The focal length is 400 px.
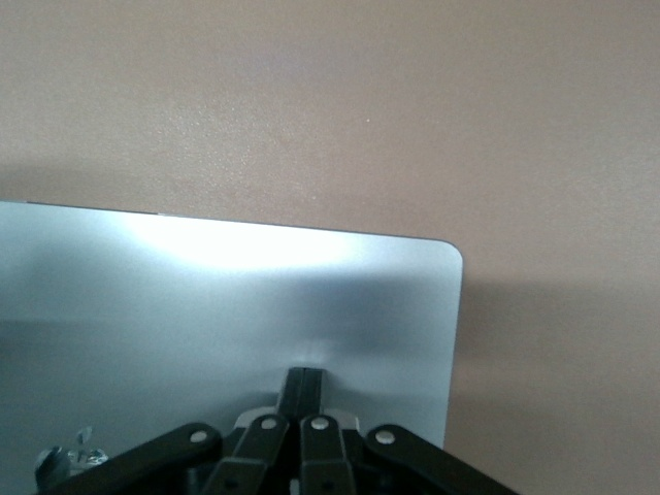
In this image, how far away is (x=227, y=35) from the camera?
165 millimetres

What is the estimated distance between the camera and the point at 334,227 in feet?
0.547

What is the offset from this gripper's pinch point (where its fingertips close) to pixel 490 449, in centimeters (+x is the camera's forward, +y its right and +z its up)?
(0.4, 7.8, -2.5)

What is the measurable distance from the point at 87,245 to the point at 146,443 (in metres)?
0.091

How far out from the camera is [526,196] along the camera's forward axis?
6.50 inches

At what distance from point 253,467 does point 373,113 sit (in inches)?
5.29

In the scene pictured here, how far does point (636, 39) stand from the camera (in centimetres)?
16.3

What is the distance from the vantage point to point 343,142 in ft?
0.544

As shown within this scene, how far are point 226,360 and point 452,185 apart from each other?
117mm

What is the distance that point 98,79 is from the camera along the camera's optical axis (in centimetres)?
16.7

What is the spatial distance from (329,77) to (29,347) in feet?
0.545

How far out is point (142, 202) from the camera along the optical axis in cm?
16.7

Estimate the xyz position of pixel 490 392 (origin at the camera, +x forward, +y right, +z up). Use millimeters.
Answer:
(167, 67, -61)

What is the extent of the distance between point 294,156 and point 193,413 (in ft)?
0.371

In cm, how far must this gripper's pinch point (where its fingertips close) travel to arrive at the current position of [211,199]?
9.0

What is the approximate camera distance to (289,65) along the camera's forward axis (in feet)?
0.542

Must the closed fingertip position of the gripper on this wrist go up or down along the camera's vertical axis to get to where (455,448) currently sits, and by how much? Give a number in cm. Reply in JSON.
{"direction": "down", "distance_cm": 2.4}

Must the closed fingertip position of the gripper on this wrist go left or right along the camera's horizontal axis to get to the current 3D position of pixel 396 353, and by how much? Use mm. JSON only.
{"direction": "right", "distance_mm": 36}

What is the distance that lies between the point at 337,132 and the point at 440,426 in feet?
0.419

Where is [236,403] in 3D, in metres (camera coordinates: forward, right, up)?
(0.161, -0.039, -0.063)

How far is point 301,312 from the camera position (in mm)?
159

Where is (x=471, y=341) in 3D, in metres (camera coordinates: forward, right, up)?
(0.167, 0.058, -0.039)
